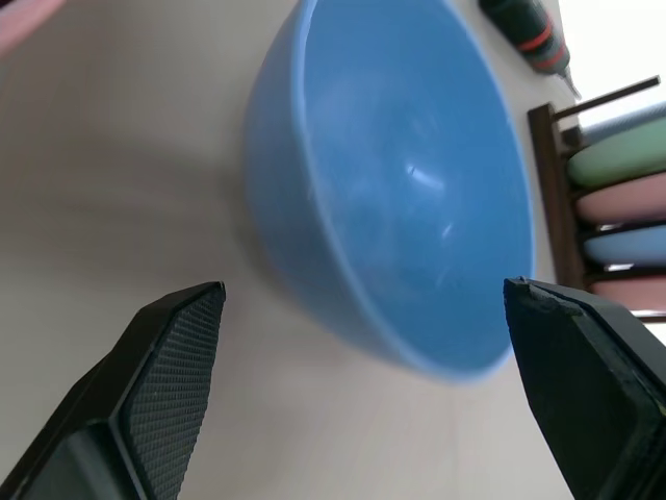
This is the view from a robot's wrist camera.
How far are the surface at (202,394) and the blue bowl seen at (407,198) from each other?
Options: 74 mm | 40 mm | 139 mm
139 mm
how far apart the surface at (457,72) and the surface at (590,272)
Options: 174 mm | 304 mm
304 mm
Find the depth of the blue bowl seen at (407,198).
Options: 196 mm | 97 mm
196 mm
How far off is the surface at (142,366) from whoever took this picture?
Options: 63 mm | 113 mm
63 mm
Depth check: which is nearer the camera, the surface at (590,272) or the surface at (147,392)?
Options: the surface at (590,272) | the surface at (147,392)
the surface at (147,392)
